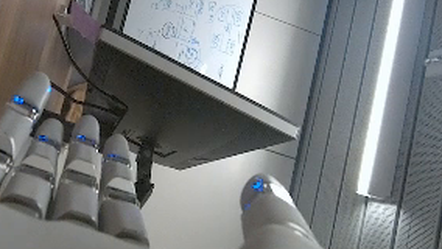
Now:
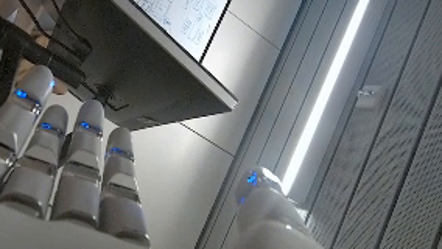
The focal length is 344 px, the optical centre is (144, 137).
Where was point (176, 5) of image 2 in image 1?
[200, 22]
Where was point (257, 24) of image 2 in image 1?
[289, 15]
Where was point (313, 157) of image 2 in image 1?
[388, 144]
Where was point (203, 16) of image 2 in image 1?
[230, 25]
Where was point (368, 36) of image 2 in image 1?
out of view
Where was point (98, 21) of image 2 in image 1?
[128, 80]
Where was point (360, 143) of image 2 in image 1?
out of view
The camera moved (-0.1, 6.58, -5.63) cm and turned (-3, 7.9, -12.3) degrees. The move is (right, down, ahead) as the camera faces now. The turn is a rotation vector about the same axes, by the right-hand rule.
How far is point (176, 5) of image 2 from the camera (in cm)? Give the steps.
Match in image 1: (200, 22)
Lens distortion: small, but non-square pixels can throw off triangulation
Depth ≈ 213.7 cm
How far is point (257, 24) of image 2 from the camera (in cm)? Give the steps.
Match in image 1: (289, 15)
Lens distortion: small, but non-square pixels can throw off triangulation
Depth ≈ 267.6 cm
